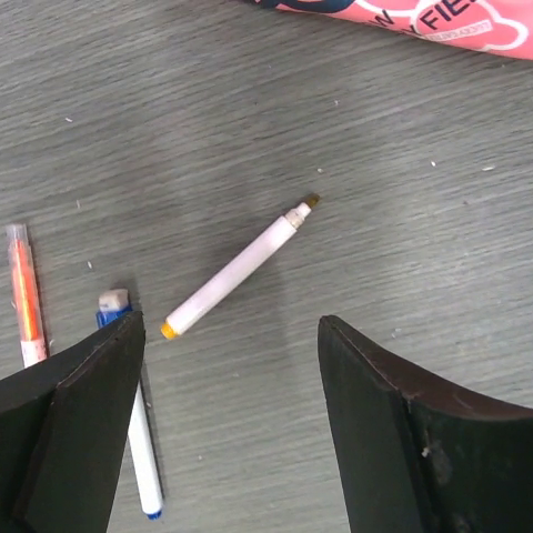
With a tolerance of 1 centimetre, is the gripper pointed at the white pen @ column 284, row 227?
no
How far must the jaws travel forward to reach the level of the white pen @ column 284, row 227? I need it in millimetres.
about 47 millimetres
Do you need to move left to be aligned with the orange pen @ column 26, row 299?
yes
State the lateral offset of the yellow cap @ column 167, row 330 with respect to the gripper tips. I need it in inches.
left 1.1 inches
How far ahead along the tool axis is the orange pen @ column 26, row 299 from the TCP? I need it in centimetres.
about 3.3 centimetres
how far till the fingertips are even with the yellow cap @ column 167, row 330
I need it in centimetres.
about 1.9 centimetres
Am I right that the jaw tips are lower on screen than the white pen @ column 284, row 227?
yes
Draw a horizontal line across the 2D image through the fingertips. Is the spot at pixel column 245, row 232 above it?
yes
